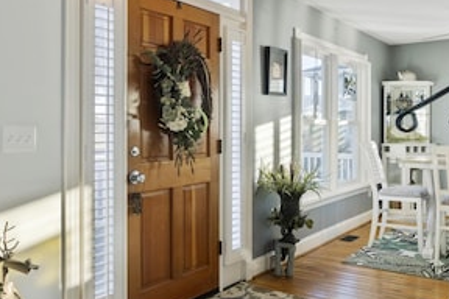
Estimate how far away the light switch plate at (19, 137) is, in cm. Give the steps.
Edges: (2, 138), (37, 138)
Actual size: about 17.1 cm
Size in the image = 37 - 2 = 35 px
Focal length: about 460 px
Distance from the camera = focal length * actual size / size in the image = 460 * 17.1 / 35 = 224.7 cm
